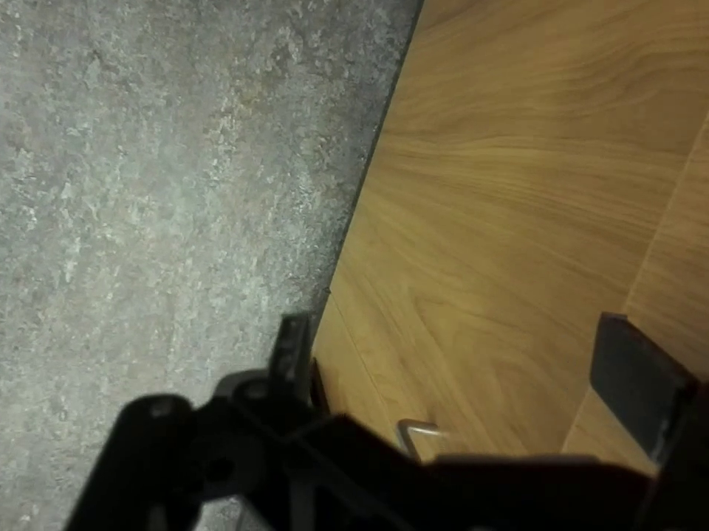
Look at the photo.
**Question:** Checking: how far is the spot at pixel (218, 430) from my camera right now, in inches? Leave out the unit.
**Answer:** 4.4

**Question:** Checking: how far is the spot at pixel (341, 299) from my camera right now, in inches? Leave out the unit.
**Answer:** 28.7

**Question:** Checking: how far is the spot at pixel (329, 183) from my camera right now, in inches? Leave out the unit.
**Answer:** 34.7

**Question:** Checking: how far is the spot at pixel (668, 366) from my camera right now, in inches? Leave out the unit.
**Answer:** 5.1

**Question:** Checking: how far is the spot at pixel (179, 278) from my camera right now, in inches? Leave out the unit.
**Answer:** 34.3

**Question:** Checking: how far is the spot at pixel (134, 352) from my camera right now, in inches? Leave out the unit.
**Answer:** 34.8

